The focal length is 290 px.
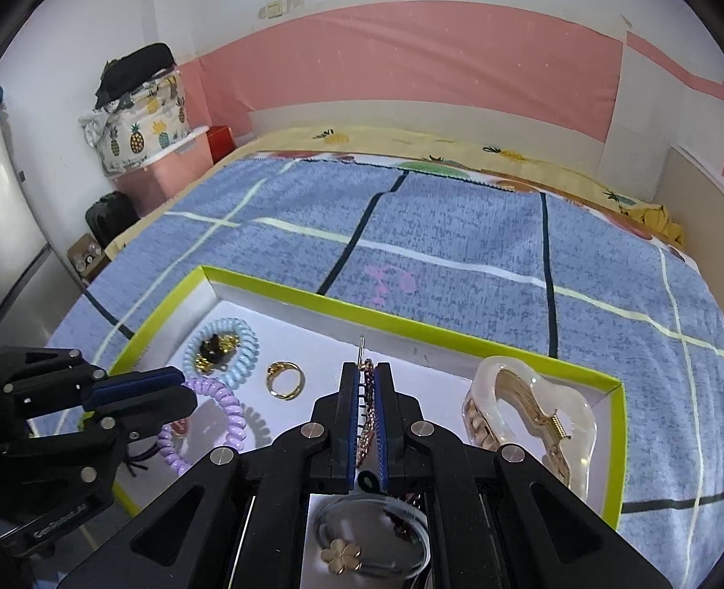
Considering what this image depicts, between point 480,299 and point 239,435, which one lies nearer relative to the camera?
point 239,435

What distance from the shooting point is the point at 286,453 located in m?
0.067

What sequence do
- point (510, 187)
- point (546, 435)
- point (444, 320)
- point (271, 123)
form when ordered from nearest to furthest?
1. point (546, 435)
2. point (444, 320)
3. point (510, 187)
4. point (271, 123)

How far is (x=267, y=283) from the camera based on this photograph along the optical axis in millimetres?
168

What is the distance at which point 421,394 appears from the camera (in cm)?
14.6

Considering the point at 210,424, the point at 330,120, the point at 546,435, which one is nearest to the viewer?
the point at 546,435

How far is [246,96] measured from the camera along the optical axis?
124.1 centimetres

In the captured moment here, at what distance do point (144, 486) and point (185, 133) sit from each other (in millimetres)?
1449

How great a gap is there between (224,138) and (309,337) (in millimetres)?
1564

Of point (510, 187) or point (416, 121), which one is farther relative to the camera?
point (416, 121)

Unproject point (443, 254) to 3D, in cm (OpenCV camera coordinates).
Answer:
(6.4, -3.2, 22.2)

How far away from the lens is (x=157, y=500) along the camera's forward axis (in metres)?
0.043

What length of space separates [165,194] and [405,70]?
1144 millimetres

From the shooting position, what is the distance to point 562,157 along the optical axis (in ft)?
2.854

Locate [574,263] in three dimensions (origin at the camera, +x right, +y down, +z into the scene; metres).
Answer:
(0.186, -0.028, 0.205)

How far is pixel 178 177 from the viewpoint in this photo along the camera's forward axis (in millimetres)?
1045

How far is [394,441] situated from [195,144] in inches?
57.47

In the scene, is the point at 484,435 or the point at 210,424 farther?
the point at 210,424

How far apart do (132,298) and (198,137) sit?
125.9cm

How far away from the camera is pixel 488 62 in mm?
749

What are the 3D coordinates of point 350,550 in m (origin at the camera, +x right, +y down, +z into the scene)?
(-0.005, 0.105, 0.086)

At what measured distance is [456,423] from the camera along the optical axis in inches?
5.25

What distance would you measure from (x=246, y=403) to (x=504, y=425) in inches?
5.19
